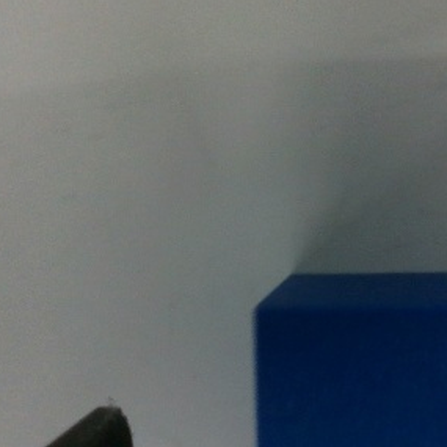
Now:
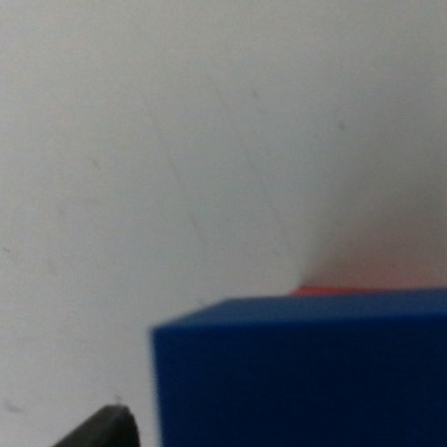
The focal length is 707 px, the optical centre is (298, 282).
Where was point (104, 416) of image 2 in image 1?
on the gripper
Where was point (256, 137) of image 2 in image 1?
out of view
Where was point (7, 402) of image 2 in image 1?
out of view
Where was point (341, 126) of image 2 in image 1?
out of view
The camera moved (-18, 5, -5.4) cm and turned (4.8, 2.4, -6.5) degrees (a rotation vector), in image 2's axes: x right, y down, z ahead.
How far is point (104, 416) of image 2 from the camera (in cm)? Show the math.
Same point in image 1: it moves with the camera, so can't triangulate
Depth ≈ 11.6 cm
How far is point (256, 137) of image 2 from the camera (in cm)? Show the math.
Same point in image 1: out of view, so can't triangulate
Depth ≈ 22.8 cm
